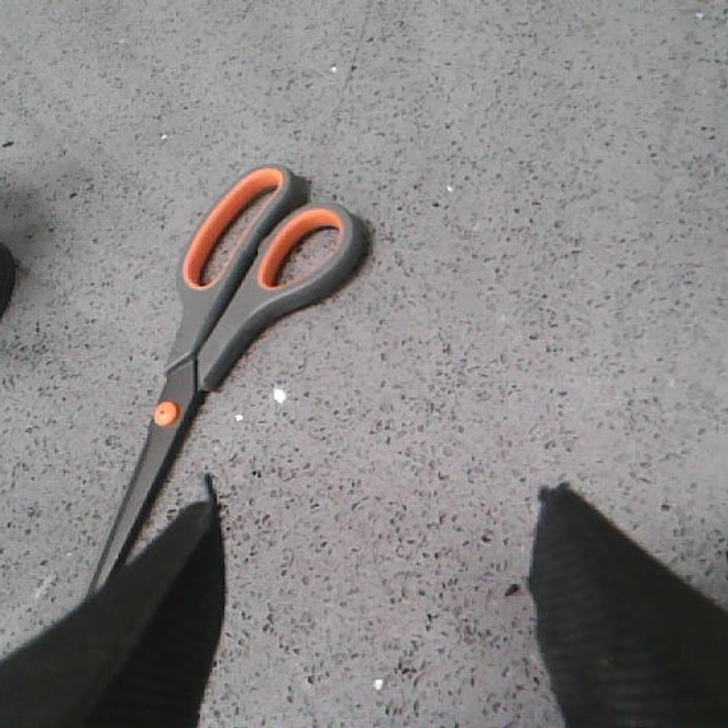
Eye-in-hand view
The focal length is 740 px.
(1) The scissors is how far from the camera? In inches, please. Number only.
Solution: 11.9
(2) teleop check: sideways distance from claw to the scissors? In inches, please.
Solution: left by 2.4
